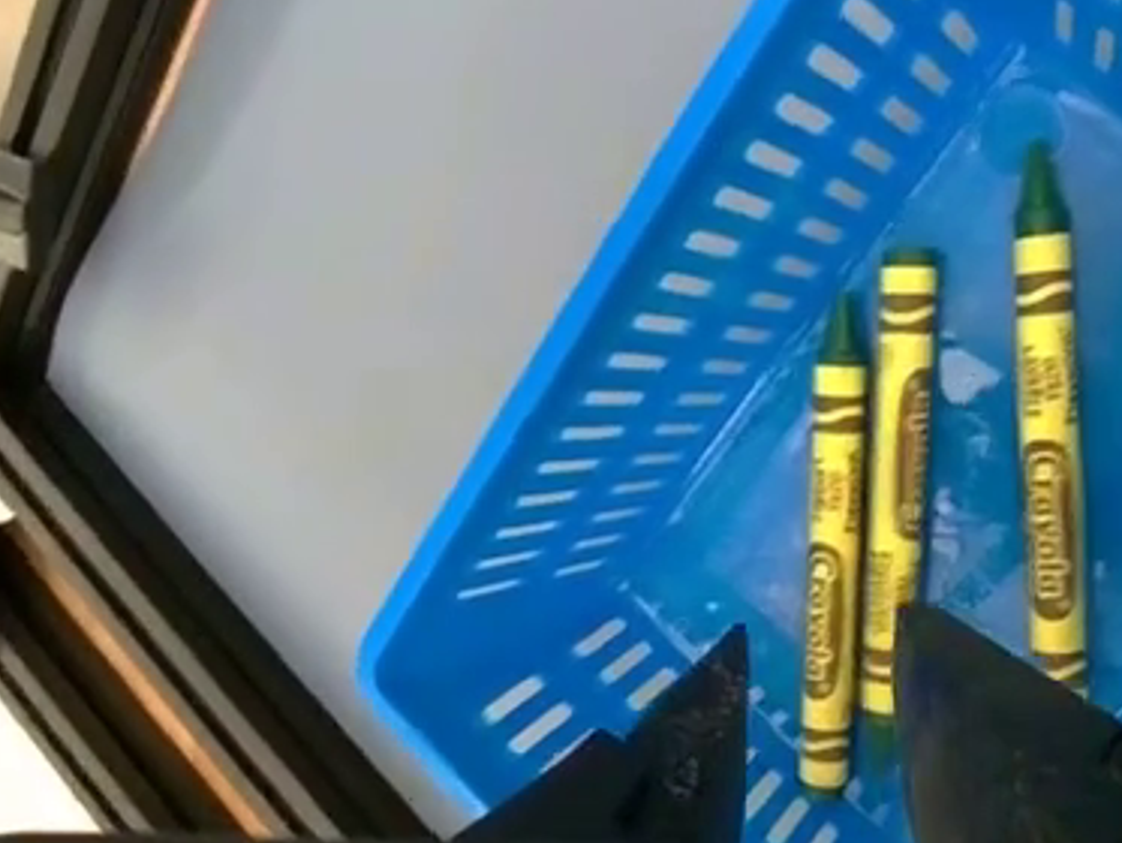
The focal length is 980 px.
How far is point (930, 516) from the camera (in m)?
0.169
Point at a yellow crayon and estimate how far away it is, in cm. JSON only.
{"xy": [909, 278], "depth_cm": 15.7}
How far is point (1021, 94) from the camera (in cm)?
15.0
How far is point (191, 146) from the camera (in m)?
0.225
